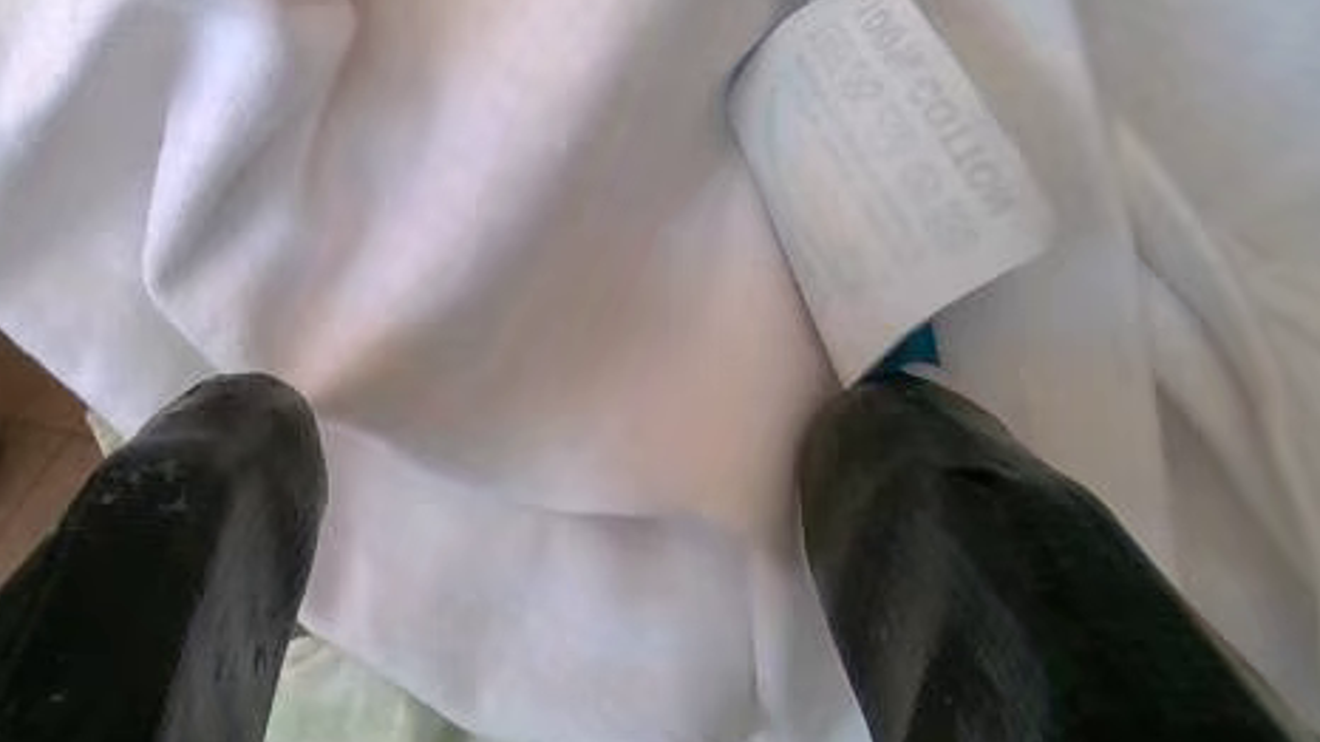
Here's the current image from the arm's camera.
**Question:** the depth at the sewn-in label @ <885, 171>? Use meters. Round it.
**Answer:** I'd estimate 0.09 meters.

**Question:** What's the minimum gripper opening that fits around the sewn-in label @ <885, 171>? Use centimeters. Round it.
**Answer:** roughly 2 centimeters

